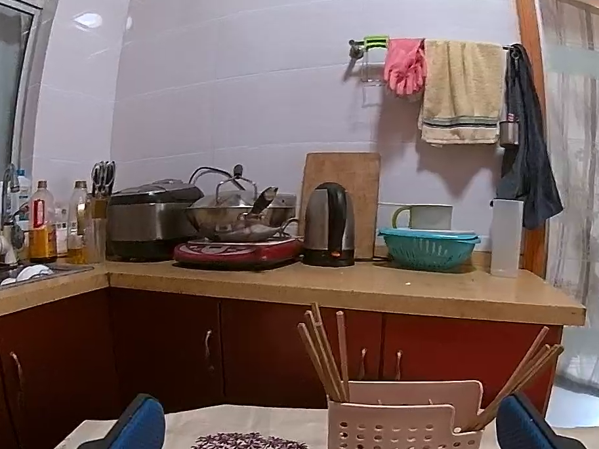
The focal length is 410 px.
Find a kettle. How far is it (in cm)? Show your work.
Location: (330, 210)
Endpoints: (305, 224), (353, 224)
Size in the image = 353 - 305 = 48 px
True size ≈ 13.4 cm
Distance = focal length × true size / size in the image = 410 × 13.4 / 48 = 114.5 cm
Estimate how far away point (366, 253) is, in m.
1.249
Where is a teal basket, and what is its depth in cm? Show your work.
Location: (417, 248)
Endpoints: (388, 247), (471, 252)
Size in the image = √((471 - 388)² + (252 - 247)²) = 83 px
True size ≈ 22.7 cm
Distance = focal length × true size / size in the image = 410 × 22.7 / 83 = 112.1 cm
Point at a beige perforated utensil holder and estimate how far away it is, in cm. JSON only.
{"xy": [395, 446], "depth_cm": 41.7}
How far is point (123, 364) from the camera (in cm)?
98.7
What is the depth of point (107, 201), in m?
1.115
